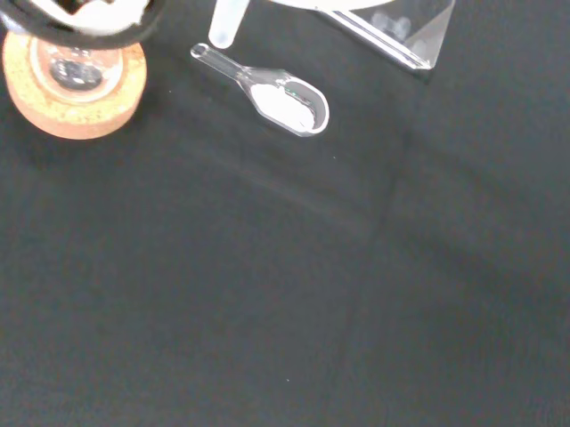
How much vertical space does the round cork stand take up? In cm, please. 2.8
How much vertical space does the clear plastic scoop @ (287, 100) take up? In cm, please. 2.3
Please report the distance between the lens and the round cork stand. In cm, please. 31.3
